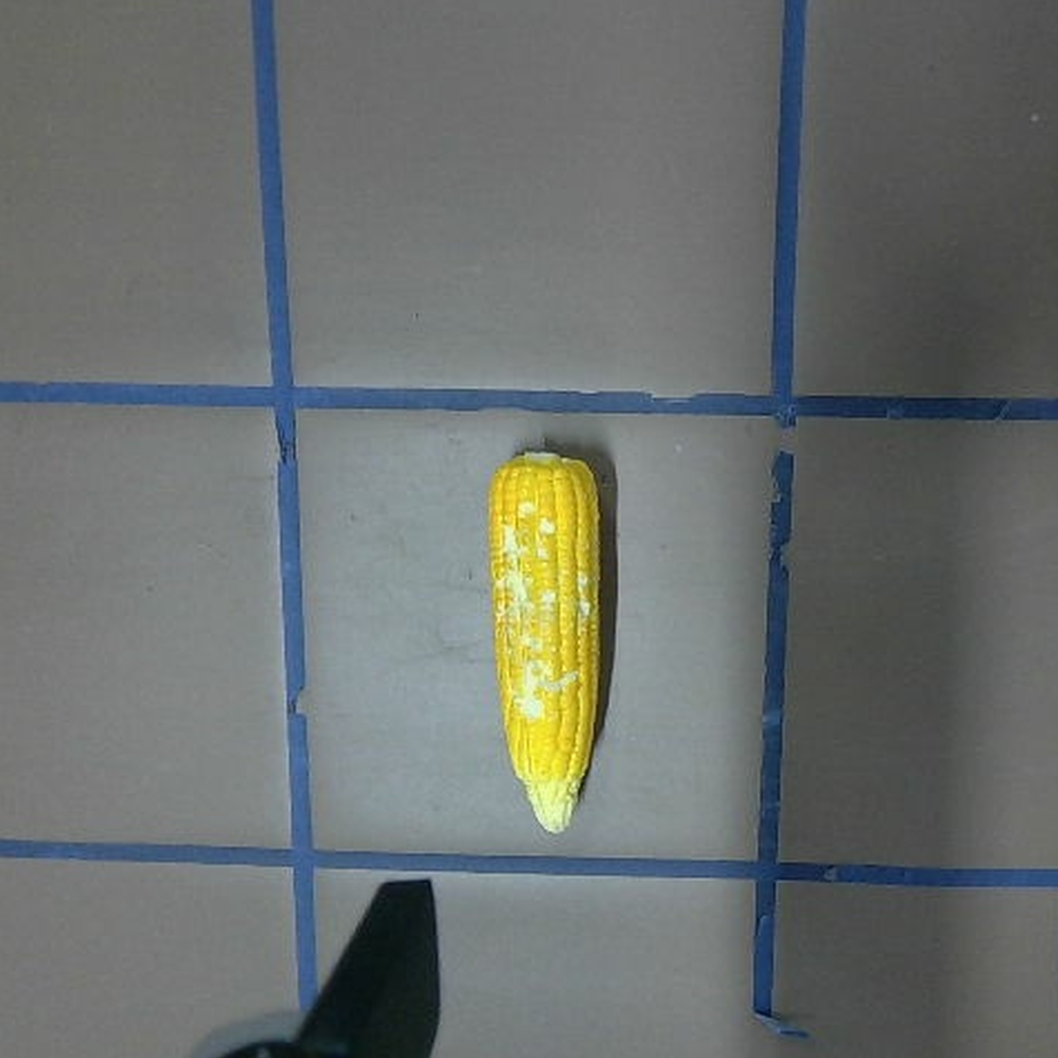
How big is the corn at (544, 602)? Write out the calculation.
Real span ~ 18.4 cm
Opposite edges: (544, 454), (544, 827)
Span in pixels = 827 - 454 = 373 px
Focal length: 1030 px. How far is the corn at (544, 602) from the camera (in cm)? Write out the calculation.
Distance = focal length * real span / span in pixels = 1030 * 18.4 / 373 = 50.8 cm
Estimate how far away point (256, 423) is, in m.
0.499
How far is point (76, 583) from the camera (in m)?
0.514
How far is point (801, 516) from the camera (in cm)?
50.1
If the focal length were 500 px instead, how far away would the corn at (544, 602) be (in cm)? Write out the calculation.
Distance = focal length * real span / span in pixels = 500 * 18.4 / 373 = 24.7 cm
